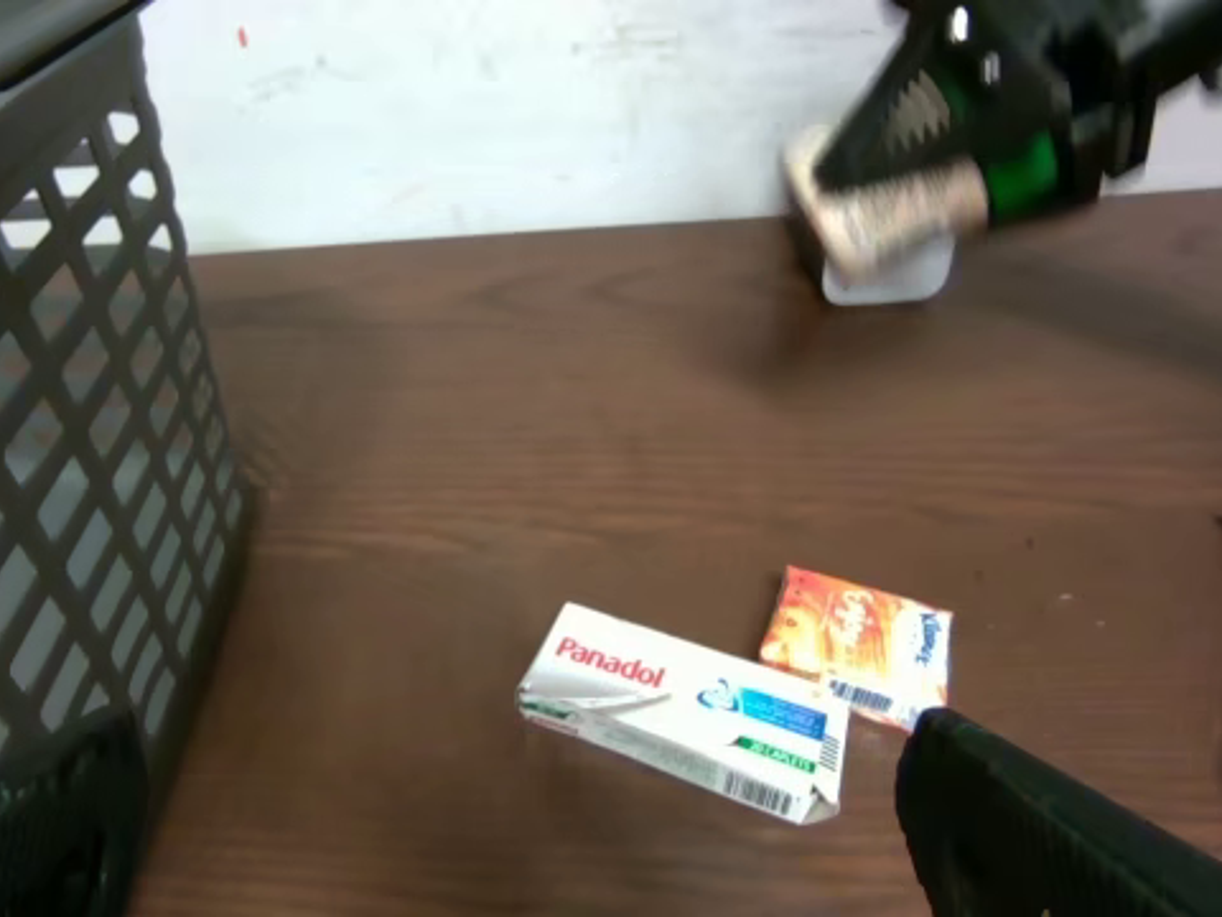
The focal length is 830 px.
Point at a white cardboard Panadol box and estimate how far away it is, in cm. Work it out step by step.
Location: (737, 727)
Edges: (541, 652), (841, 767)
Size in the image = √((841 − 541)² + (767 − 652)²) = 321 px
Physical size ≈ 12.6 cm
Depth = focal length × physical size ÷ size in the image = 830 × 12.6 ÷ 321 = 32.6 cm
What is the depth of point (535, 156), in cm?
63.6
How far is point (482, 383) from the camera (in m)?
0.533
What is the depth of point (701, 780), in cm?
33.2
